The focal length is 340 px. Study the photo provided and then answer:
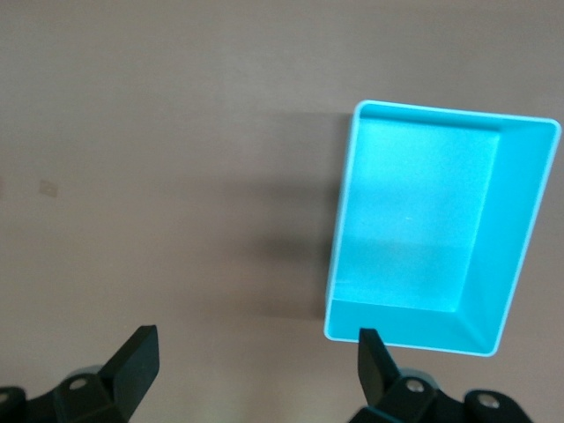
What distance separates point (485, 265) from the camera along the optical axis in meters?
0.502

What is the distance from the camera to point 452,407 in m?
0.101

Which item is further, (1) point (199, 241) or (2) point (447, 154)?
(1) point (199, 241)

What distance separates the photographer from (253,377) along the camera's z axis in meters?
0.608

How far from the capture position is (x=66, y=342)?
606 mm

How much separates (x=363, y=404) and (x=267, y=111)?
534 millimetres

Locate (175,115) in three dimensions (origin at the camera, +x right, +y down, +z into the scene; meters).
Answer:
(-0.160, -0.144, 0.501)

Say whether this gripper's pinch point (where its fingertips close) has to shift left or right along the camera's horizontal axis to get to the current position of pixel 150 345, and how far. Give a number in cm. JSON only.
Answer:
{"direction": "left", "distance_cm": 4.5}

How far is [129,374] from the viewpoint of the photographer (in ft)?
0.398

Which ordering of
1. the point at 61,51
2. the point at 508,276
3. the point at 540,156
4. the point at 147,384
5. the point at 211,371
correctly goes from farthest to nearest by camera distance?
the point at 211,371
the point at 61,51
the point at 508,276
the point at 540,156
the point at 147,384

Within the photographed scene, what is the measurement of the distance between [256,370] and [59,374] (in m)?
0.366

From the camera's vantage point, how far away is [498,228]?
1.574 feet

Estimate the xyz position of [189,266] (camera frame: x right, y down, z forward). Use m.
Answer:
(-0.155, 0.088, 0.560)

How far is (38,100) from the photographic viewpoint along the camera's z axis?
0.504 m

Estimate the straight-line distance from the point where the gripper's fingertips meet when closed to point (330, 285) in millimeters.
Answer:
308

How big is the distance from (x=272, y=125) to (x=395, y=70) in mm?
188

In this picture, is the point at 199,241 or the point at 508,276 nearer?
the point at 508,276

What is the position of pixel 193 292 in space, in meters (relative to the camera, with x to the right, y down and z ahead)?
(-0.152, 0.133, 0.571)

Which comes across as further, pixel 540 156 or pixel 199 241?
pixel 199 241

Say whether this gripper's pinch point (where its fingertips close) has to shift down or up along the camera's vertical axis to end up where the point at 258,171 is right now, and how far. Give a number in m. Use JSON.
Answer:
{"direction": "up", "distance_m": 0.122}

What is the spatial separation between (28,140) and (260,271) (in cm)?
41.2

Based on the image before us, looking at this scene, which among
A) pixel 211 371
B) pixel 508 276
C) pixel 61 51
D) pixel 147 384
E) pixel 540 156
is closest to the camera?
pixel 147 384

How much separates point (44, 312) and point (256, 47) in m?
0.571

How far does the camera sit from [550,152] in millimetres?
398

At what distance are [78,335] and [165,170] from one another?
1.136 feet

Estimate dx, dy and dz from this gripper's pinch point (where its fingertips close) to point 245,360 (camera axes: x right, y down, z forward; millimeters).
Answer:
(-58, 202, 436)

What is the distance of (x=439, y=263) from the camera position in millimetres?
542
